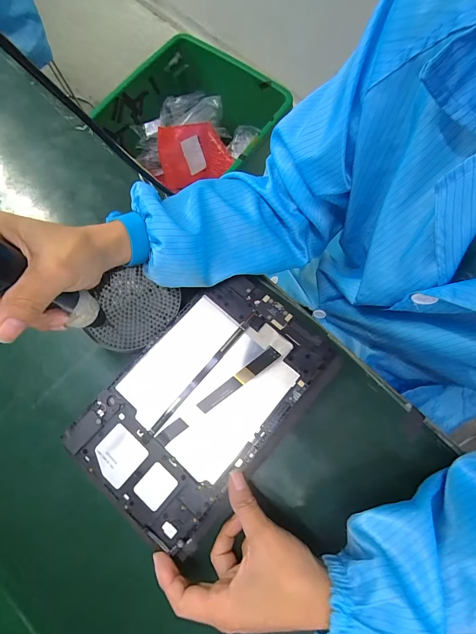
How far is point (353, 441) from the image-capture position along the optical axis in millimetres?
306

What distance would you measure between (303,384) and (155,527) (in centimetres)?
18.4

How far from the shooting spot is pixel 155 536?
0.831 ft

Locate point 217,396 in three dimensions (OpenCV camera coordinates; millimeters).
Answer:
(-20, 79, 289)

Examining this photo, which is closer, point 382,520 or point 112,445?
point 382,520

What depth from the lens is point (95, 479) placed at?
0.882ft

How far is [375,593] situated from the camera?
0.196 m

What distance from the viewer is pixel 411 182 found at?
0.233 metres

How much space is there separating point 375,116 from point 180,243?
195mm

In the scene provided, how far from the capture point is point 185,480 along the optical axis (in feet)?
0.880

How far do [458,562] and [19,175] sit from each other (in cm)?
58.2

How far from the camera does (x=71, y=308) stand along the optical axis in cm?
24.7

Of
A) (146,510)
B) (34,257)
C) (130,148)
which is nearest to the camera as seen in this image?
(34,257)

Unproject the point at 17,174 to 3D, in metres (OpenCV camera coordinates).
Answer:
(-0.276, -0.179, 0.365)

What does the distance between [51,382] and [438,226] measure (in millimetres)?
392

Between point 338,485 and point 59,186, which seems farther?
point 59,186

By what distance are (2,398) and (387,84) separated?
461mm

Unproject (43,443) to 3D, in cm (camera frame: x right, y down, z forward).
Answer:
(-19.8, 12.8, 29.6)

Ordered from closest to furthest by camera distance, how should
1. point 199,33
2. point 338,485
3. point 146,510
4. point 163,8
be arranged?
point 146,510, point 338,485, point 163,8, point 199,33

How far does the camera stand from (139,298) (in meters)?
0.335

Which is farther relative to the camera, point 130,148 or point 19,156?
point 130,148

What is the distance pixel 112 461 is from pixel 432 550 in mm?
269

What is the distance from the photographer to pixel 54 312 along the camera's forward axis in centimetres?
22.7
